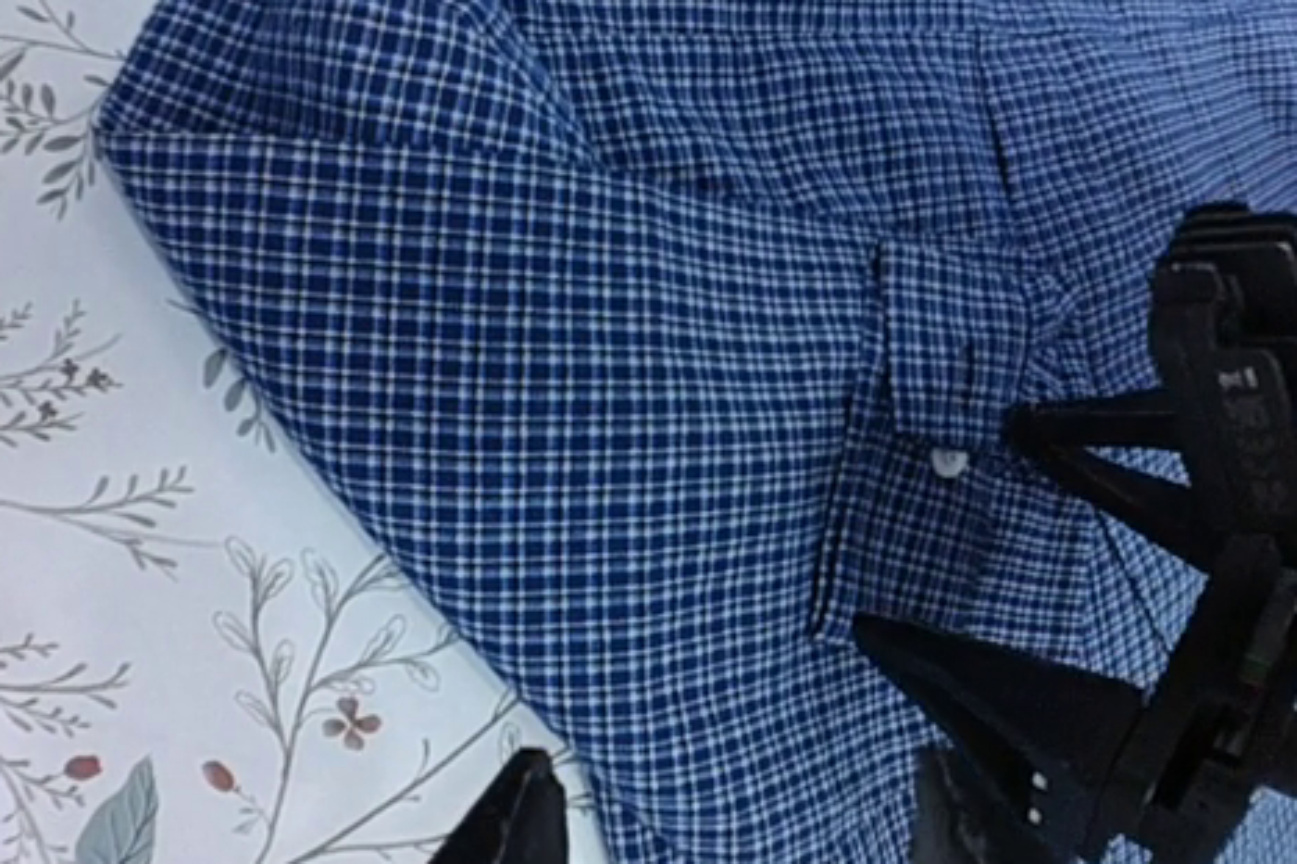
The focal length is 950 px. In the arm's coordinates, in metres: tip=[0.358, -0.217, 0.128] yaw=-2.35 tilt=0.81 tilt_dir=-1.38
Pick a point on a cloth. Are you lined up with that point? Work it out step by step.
Cloth: pixel (687, 106)
Spot straight below the gripper: (482, 648)
Error right in the picture ≈ 0.055 m
Error up in the picture ≈ 0.134 m
Picture right, in the arm's axes = (cos(yaw), sin(yaw)) = (cos(-2.35), sin(-2.35)) = (-0.703, -0.711)
Picture up, in the arm's axes = (-sin(yaw), cos(yaw)) = (0.711, -0.703)
Move = error right * picture right + error up * picture up = 0.055 * (-0.703, -0.711) + 0.134 * (0.711, -0.703) = (0.057, -0.133) m
Target = tip + move = (0.358, -0.217) + (0.057, -0.133) = (0.415, -0.350) m
Length of the move = sqrt(0.057^2 + (-0.133)^2) = 0.145 m
Lined up (within 0.02 m)? 0.145 >= 0.02, so no
